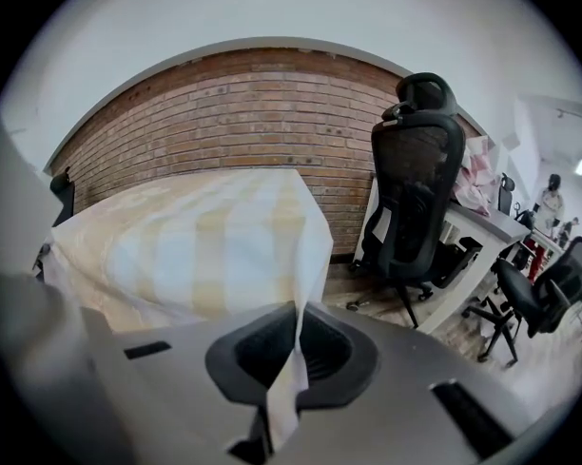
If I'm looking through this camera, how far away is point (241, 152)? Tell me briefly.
From where the picture was taken, point (241, 152) is about 0.748 m away.
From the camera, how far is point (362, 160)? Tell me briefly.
Looking through the camera, point (362, 160) is about 0.797 m away.
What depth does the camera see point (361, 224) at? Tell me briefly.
Looking through the camera, point (361, 224) is about 1.035 m away.
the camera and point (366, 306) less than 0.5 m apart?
no
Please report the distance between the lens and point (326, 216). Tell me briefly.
Measured from the camera, point (326, 216) is 0.983 m away.
